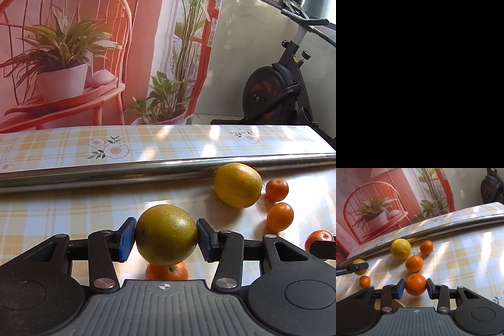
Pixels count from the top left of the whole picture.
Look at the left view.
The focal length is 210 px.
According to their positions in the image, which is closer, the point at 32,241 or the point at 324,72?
the point at 32,241

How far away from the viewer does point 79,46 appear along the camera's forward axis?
412 millimetres

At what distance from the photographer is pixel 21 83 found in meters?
0.354

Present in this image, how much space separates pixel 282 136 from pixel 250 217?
0.976ft

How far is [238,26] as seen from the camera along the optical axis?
1.098 metres

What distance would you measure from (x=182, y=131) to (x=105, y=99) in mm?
322

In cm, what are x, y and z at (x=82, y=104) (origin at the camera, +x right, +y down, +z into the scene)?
(-23.5, -17.7, 52.1)

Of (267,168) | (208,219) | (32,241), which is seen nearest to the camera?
(32,241)

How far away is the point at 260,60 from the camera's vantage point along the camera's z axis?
128.4 cm

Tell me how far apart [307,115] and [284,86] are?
1.148 feet

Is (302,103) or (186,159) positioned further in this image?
(302,103)

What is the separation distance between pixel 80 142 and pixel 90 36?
1.011 feet

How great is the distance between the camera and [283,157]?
1.056 feet

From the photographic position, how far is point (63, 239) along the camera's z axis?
87mm

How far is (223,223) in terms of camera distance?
9.37 inches

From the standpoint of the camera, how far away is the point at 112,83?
576 millimetres

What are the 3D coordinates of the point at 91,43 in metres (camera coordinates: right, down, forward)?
(-0.193, -0.318, 0.432)

